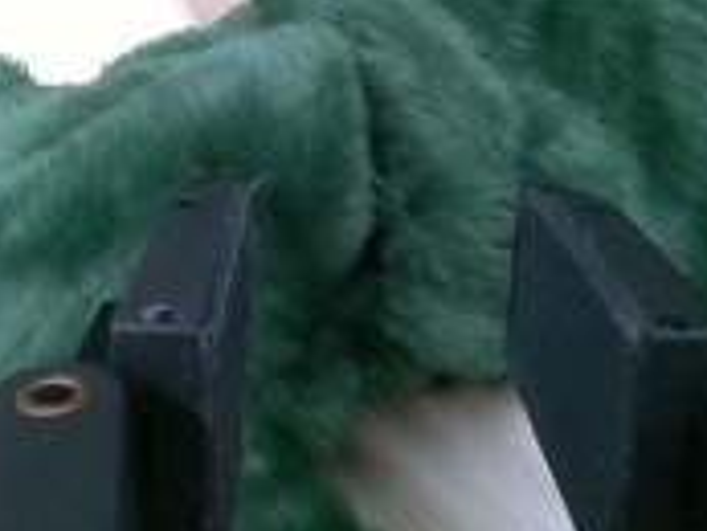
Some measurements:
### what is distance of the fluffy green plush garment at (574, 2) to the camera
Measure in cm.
13.5

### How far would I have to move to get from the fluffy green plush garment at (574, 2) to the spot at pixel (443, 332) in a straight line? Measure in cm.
5.4

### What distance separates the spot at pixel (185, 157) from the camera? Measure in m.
0.098

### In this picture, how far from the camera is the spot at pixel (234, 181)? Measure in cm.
9.7

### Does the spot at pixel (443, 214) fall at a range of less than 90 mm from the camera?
Nope.

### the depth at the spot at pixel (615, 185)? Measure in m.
0.133

